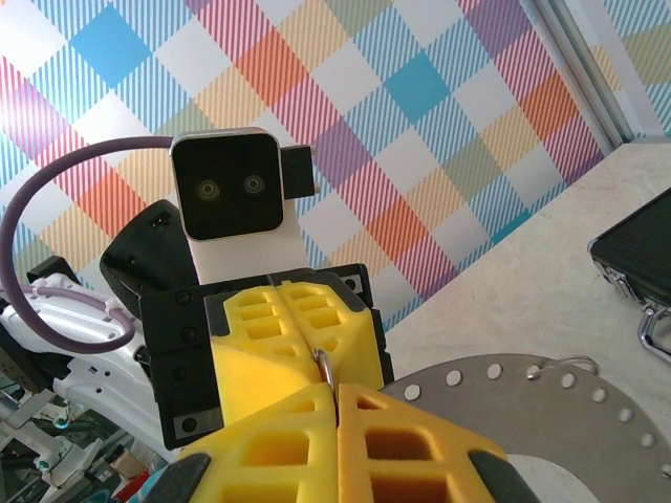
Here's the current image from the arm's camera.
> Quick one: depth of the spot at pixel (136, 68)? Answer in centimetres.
Looks like 64.3 centimetres.
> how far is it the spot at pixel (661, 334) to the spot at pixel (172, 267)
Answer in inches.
17.6 inches or so.
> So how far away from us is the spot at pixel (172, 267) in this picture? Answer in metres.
I'd say 0.229 metres.
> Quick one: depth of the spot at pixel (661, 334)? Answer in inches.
15.6 inches.
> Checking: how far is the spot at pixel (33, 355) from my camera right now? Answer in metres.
Close to 0.398 metres.
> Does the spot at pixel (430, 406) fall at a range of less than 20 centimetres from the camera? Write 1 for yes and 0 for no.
1
